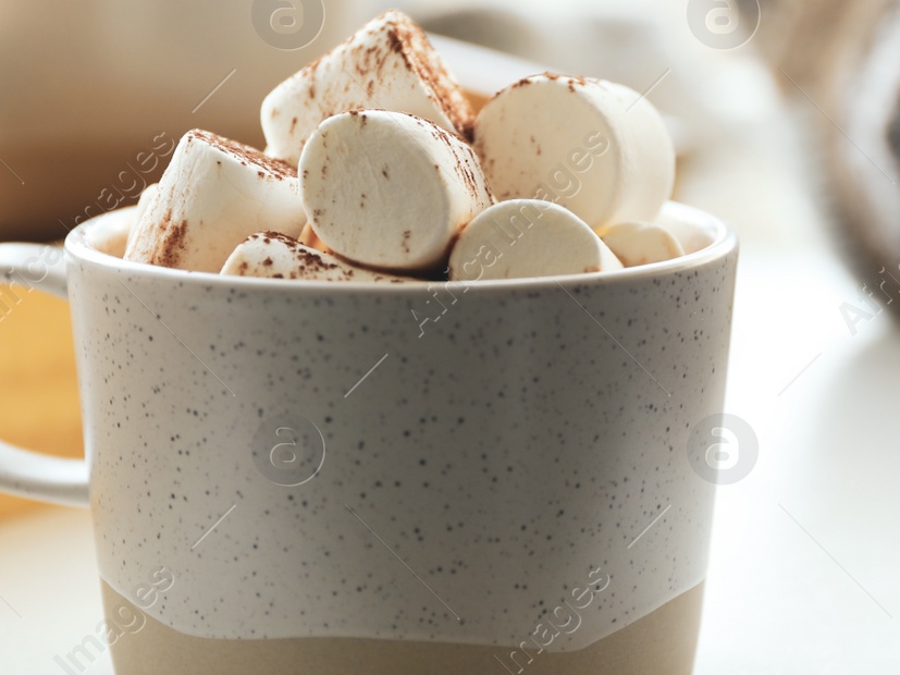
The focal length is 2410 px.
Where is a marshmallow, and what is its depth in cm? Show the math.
Pixel: (366, 84)
Opposite edges: (259, 112), (444, 66)
Size in the image = √((444 − 259)² + (112 − 66)²) = 191 px
Real size ≈ 2.9 cm
Depth = focal length × real size / size in the image = 2410 × 2.9 / 191 = 36.6 cm
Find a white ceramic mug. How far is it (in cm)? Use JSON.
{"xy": [375, 496], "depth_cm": 34.3}
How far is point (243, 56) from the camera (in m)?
0.527
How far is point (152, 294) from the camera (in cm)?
34.7
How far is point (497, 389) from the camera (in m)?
0.341
